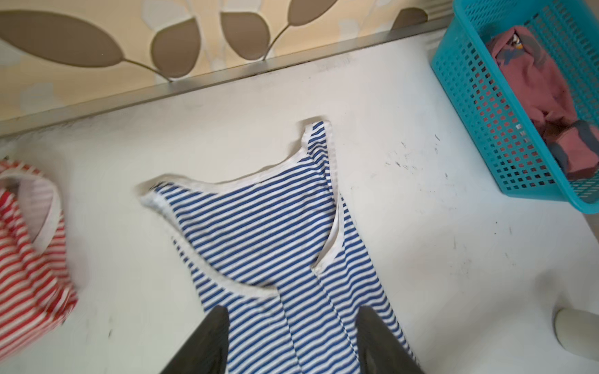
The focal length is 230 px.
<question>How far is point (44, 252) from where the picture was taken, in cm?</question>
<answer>Approximately 25.2 centimetres.</answer>
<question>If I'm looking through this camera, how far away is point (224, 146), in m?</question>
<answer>I'd say 0.351 metres.</answer>
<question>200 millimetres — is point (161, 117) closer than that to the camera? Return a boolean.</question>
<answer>false</answer>
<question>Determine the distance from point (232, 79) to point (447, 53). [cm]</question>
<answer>They're about 37.7 centimetres apart.</answer>
